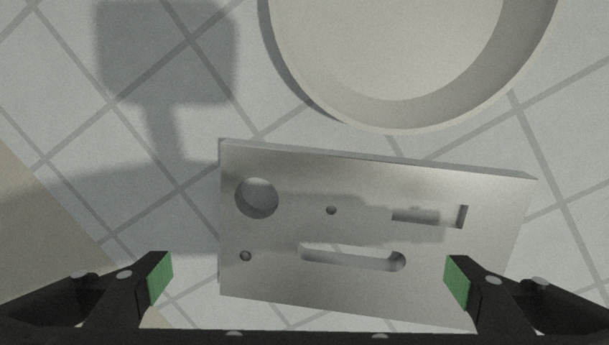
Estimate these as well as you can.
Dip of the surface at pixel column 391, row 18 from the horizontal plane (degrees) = 0
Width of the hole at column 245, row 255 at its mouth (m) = 0.007
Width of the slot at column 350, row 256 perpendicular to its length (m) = 0.013
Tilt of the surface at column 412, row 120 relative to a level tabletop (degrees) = 62
